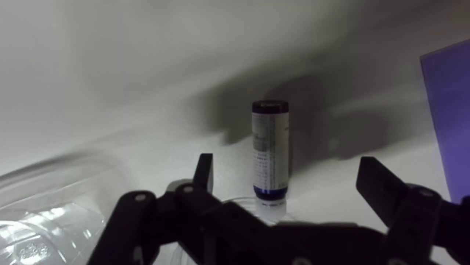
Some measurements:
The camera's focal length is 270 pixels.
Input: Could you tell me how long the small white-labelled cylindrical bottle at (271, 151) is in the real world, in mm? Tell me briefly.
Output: Roughly 74 millimetres at its longest.
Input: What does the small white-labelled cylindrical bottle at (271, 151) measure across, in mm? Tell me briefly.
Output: roughly 25 millimetres
